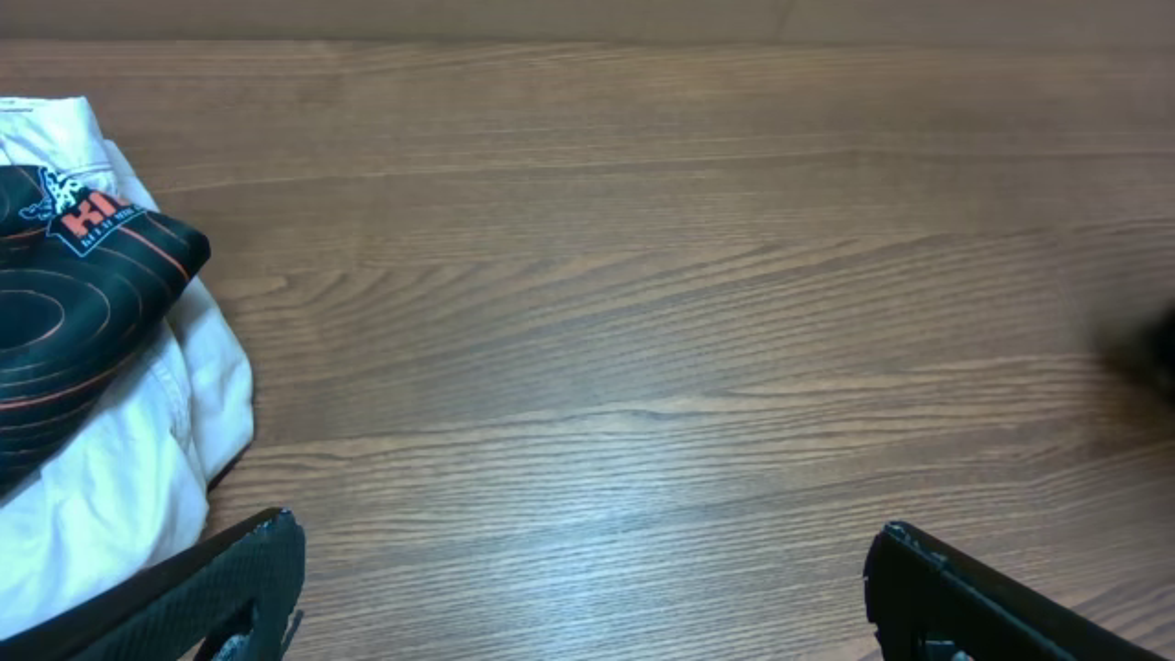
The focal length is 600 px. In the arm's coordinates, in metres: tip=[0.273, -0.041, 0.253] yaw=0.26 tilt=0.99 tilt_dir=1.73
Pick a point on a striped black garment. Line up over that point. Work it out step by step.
Striped black garment: pixel (100, 257)
Where the gripper would land: (516, 636)
Gap right in the picture: about -0.212 m
Gap up in the picture: about 0.152 m
Picture right, in the arm's axes = (cos(yaw), sin(yaw)) = (cos(0.26), sin(0.26)) = (0.966, 0.257)
Picture up, in the arm's axes = (-sin(yaw), cos(yaw)) = (-0.257, 0.966)
Move = gap right * picture right + gap up * picture up = -0.212 * (0.966, 0.257) + 0.152 * (-0.257, 0.966) = (-0.244, 0.092) m
New position = tip + move = (0.273, -0.041) + (-0.244, 0.092) = (0.029, 0.051) m
Length of the move = sqrt((-0.244)^2 + 0.092^2) = 0.261 m
Lined up already (within 0.02 m)? 0.261 >= 0.02, so no
